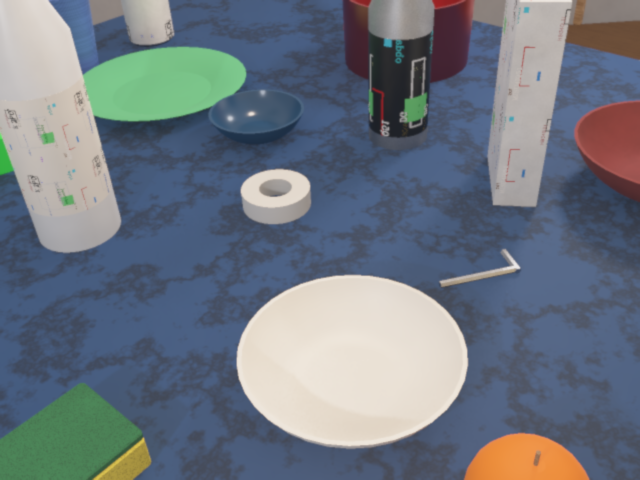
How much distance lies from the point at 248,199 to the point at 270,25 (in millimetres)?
508

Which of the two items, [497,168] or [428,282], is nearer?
[428,282]

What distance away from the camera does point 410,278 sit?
0.579m

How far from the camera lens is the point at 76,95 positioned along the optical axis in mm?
563

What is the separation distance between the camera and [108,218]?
2.080 feet

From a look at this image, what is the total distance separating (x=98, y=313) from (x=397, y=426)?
26.4cm

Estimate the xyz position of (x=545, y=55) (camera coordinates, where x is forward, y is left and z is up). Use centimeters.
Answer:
(56.3, -18.4, 15.0)

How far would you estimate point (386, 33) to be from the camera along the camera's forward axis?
26.55 inches

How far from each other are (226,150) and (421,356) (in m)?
0.369

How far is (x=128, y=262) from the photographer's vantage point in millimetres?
612

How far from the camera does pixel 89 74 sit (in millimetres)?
899

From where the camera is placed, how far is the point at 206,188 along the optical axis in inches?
27.69

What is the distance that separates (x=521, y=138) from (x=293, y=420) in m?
0.326

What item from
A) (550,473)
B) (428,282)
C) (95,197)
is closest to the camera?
(550,473)

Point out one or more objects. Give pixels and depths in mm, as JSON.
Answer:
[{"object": "bowl", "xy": [352, 361], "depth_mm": 502}]

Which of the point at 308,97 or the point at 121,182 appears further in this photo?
the point at 308,97

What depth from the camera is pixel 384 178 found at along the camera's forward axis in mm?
704

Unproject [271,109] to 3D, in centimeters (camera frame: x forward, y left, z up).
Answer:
(81.3, 5.7, 15.3)
